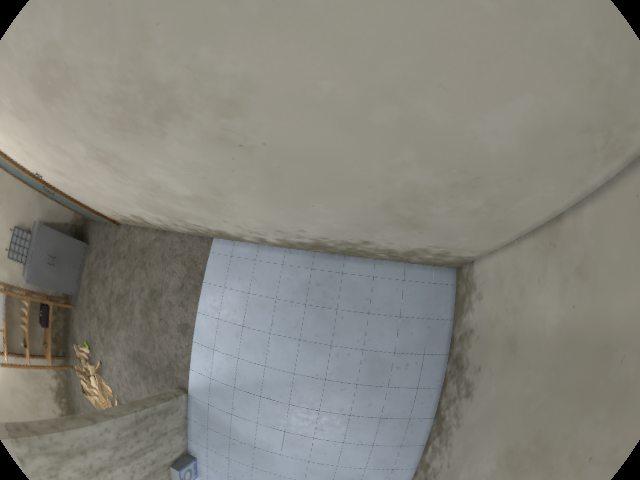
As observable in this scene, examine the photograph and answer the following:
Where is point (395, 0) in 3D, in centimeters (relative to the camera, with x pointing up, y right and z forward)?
(31.8, 10.0, 16.8)

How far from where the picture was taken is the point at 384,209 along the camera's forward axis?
31.28 inches

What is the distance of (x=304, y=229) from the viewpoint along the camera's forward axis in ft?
3.81

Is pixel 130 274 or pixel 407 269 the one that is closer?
pixel 407 269

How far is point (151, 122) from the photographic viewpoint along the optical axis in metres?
0.45

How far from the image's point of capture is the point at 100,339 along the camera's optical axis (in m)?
1.56

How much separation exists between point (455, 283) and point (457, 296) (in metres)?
0.10

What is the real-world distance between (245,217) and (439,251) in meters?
1.06

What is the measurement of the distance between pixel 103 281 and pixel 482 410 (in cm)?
352.0

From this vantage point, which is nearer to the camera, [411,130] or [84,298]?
[411,130]

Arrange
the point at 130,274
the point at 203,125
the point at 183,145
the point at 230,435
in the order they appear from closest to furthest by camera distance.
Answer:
the point at 203,125 → the point at 183,145 → the point at 230,435 → the point at 130,274

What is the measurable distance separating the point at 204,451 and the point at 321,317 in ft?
5.48

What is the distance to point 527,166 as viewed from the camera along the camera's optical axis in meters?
0.38

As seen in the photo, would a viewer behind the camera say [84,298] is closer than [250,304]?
No

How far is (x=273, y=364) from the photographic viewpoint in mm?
1382

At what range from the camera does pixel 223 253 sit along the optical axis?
5.490ft

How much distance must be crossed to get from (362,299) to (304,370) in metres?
0.62

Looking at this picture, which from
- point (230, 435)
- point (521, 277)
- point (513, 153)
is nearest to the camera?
point (513, 153)

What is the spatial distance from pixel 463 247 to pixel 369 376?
99.4 centimetres

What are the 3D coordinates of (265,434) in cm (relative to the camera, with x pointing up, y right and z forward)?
(-143.3, -40.1, 120.9)

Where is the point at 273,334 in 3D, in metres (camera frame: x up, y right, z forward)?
(-0.649, -0.319, 1.447)

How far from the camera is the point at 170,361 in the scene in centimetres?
144.4

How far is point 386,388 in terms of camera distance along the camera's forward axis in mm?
1245
